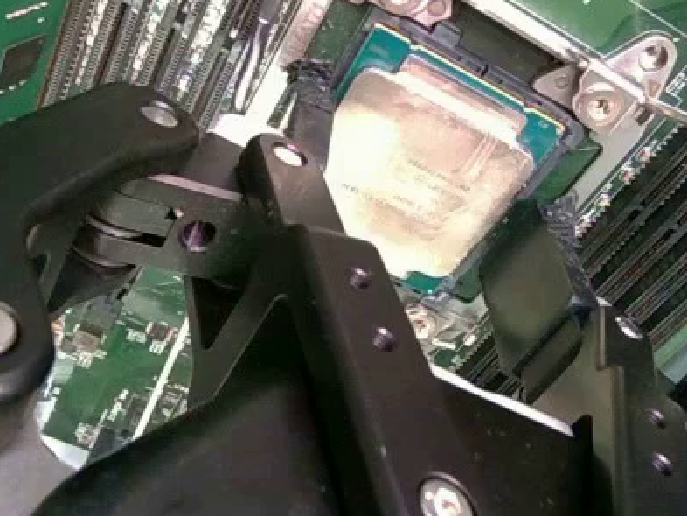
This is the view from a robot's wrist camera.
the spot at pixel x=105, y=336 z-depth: 19.5 cm
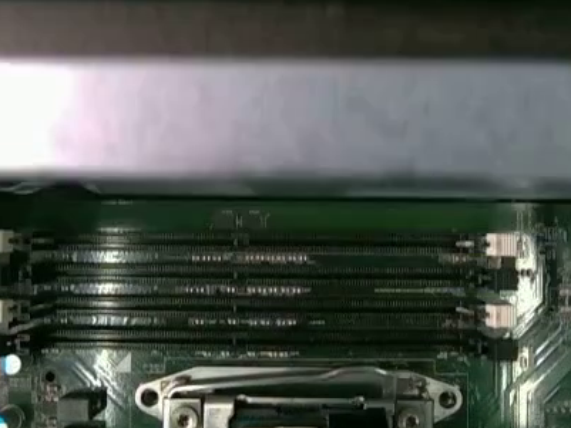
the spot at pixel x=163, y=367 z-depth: 18.1 cm
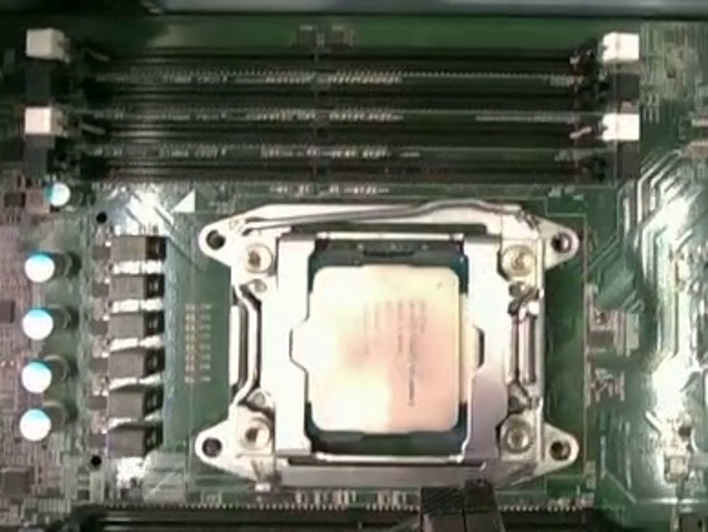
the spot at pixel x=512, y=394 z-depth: 18.9 cm
